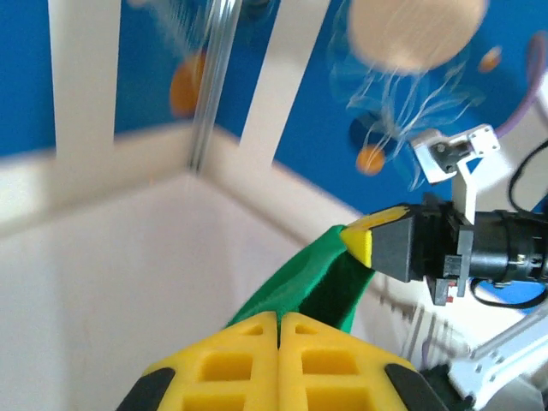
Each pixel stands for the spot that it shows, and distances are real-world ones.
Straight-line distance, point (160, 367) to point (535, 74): 71.8 cm.
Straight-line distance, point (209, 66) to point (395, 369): 90.5 cm.
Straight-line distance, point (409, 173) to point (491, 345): 36.7 cm.
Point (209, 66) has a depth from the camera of 85.8 cm.
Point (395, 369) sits 6.2 cm from the camera.
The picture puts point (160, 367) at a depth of 6.4 cm.
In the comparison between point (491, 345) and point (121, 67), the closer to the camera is point (491, 345).
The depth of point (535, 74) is 55.8 cm.
